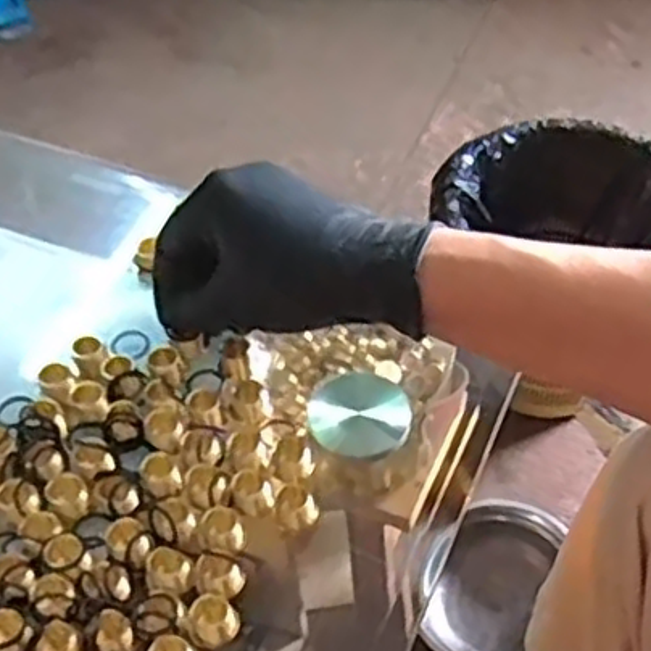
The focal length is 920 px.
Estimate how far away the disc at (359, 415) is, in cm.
48.5
